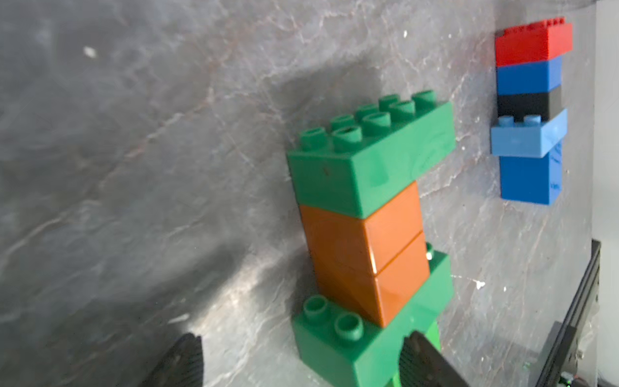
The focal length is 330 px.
### What depth does the camera see pixel (575, 209) at (metres)?
0.453

### What's the length of the vector from pixel (89, 48) to pixel (298, 117) (metres)?
0.067

### Under 1.2 m from the camera, pixel (605, 365)? Answer yes or no.
yes

### How far away does pixel (112, 195) sit from the point where this was shot (metres)?
0.083

